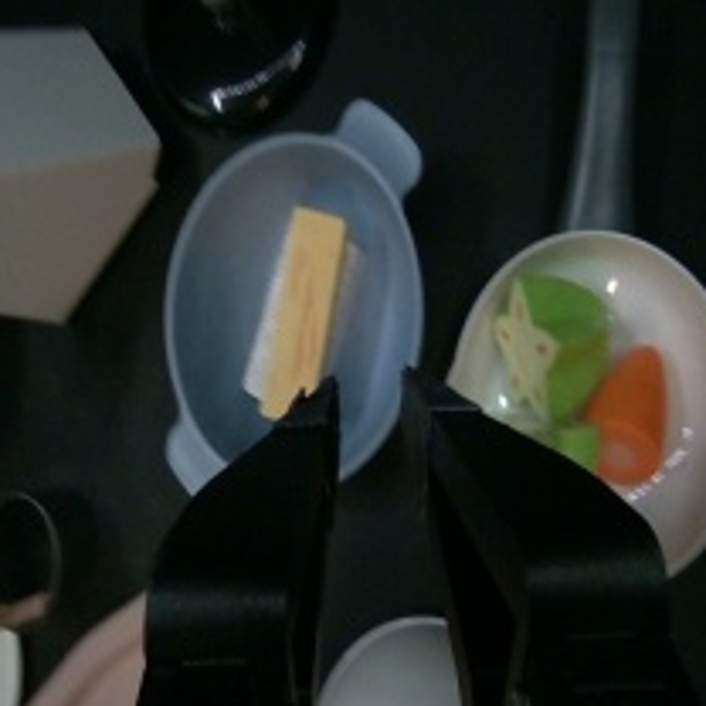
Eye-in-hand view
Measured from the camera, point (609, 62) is 24.0 centimetres away.
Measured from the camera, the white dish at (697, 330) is 23.0 centimetres away.
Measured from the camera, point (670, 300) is 23.3 centimetres away.
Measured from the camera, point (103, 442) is 30.7 centimetres away.
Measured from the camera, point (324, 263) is 23.7 centimetres away.
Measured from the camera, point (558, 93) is 25.6 centimetres away.
